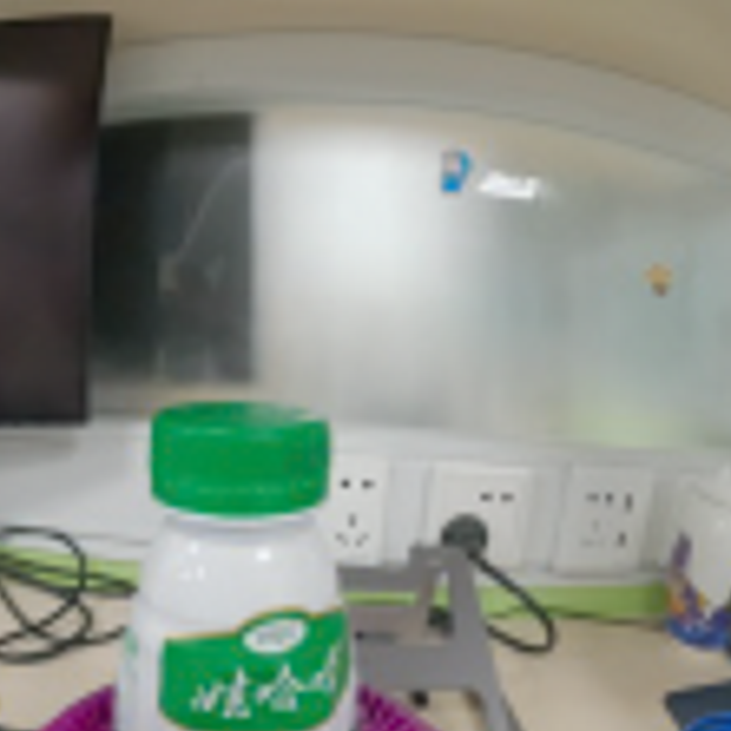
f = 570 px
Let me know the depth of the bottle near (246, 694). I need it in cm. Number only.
9.3
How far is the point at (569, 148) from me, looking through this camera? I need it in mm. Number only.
452
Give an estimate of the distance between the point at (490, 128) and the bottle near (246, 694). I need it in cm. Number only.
45.9
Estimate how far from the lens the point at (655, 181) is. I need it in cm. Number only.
45.7
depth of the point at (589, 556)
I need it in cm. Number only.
43.1
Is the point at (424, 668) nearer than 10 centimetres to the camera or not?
no
